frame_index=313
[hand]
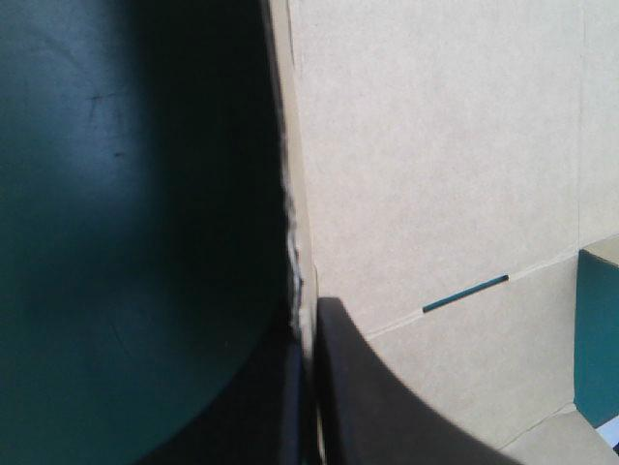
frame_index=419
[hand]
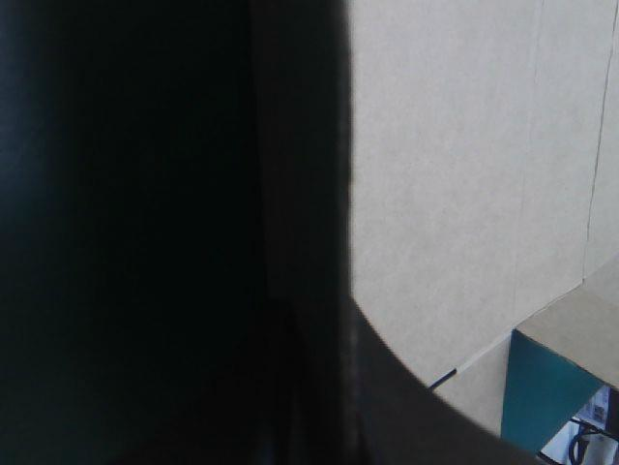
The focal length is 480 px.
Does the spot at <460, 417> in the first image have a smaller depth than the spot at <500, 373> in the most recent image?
Yes.
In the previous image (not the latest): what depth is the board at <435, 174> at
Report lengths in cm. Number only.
22.0
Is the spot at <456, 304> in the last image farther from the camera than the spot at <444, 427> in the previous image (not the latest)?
Yes.
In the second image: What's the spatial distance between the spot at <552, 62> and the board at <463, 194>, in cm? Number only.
10.0
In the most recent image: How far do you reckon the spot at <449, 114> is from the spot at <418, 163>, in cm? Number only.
2.8
